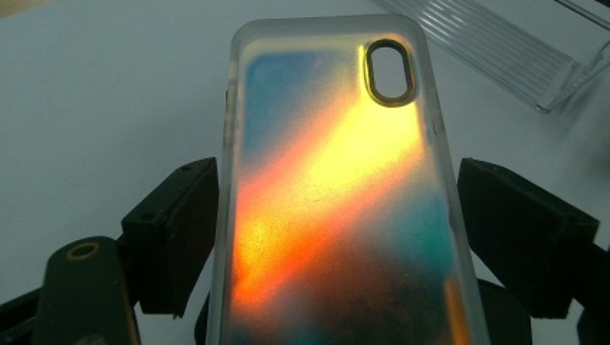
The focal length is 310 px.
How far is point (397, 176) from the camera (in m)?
0.084
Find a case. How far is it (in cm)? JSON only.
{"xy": [338, 178], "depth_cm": 8.5}
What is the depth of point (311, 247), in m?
0.079
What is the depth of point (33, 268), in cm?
15.4
